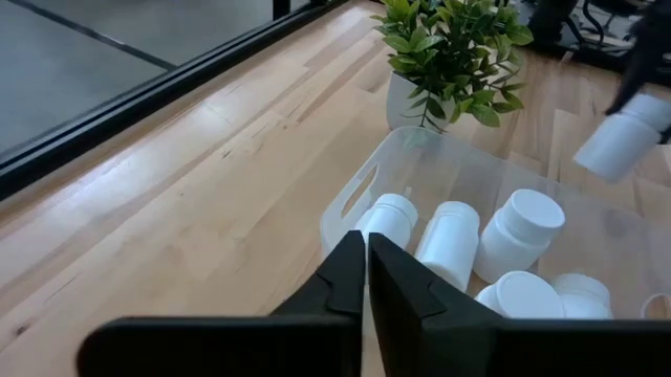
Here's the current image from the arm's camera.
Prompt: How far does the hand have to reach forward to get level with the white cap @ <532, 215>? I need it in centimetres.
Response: 11.2

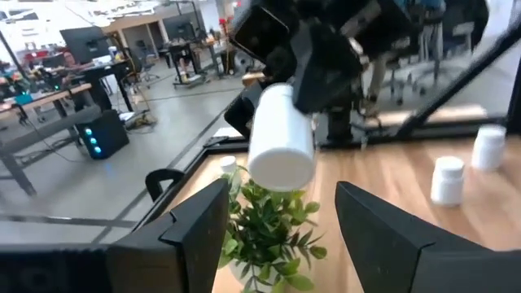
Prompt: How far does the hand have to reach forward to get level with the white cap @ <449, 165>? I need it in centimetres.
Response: 26.6

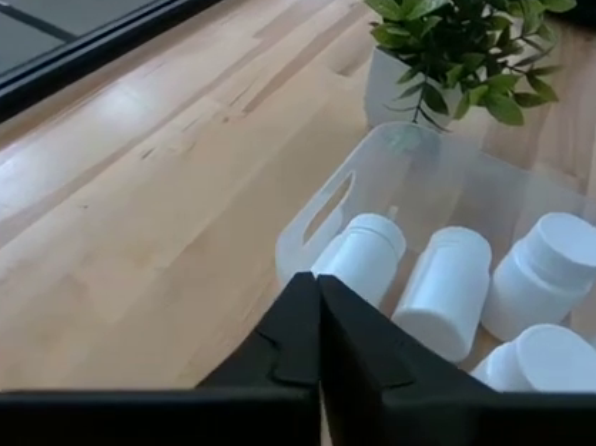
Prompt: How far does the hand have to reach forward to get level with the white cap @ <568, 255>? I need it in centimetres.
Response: 10.4

